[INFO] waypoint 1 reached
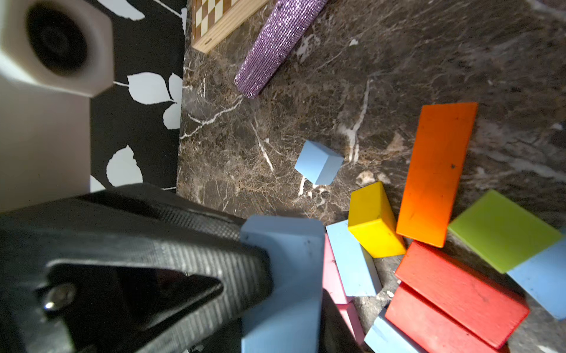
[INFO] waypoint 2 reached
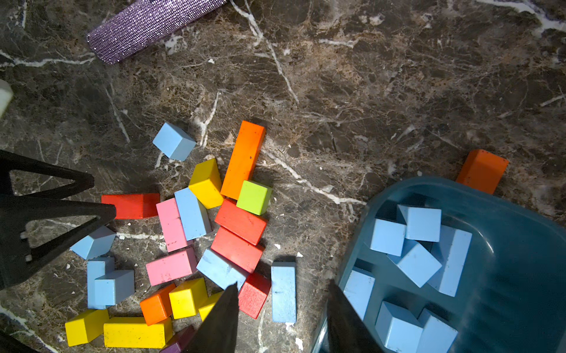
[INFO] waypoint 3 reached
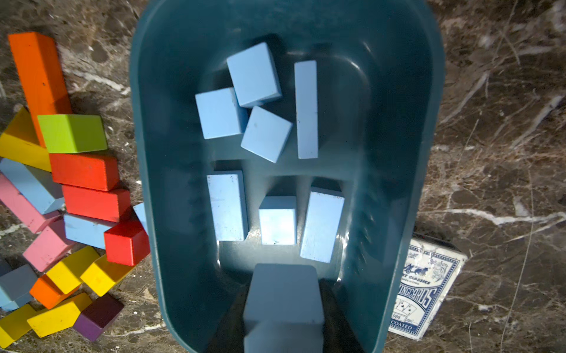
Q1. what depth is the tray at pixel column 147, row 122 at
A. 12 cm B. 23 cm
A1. A

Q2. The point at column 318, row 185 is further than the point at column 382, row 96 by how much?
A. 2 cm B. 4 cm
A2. B

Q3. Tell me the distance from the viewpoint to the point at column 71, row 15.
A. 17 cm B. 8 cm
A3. A

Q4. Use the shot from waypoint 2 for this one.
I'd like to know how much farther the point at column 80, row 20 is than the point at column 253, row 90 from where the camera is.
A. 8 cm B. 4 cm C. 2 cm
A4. B

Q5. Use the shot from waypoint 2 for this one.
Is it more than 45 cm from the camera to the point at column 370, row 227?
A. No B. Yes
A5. A

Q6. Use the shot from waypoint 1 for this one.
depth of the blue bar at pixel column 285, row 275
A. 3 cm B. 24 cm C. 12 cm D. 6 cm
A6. D

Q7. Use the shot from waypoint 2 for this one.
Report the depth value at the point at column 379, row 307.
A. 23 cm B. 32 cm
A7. A

